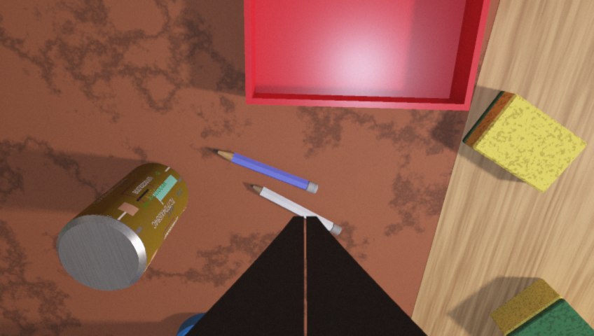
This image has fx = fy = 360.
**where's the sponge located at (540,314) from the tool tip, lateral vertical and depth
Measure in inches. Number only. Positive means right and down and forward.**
10.1, 8.8, 7.4

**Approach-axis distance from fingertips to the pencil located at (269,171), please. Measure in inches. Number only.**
8.5

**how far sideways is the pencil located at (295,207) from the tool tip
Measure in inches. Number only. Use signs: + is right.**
-0.3

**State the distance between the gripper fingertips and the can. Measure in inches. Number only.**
7.1

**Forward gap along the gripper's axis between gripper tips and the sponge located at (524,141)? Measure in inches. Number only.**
8.2

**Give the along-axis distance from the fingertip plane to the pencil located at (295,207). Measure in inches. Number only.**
8.5

